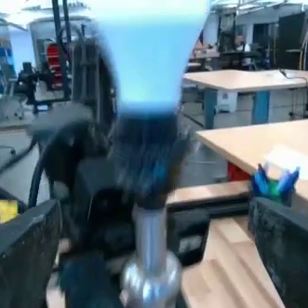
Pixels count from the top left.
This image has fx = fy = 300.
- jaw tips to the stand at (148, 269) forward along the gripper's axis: 46 mm
